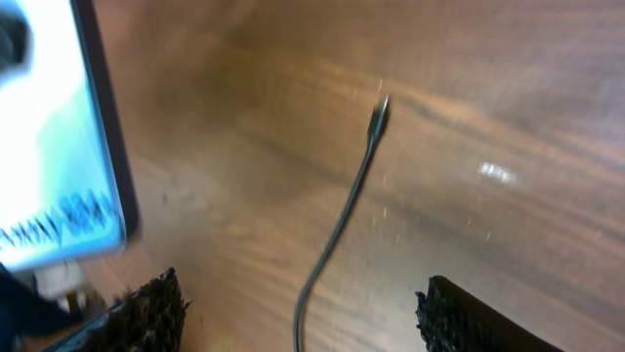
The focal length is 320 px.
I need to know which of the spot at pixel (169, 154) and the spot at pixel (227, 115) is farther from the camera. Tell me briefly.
The spot at pixel (169, 154), I'd say.

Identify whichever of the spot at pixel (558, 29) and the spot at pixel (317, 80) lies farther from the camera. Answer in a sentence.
That's the spot at pixel (317, 80).

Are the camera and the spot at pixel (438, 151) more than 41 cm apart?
no

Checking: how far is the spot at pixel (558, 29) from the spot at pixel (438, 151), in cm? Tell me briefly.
roughly 8.5 cm

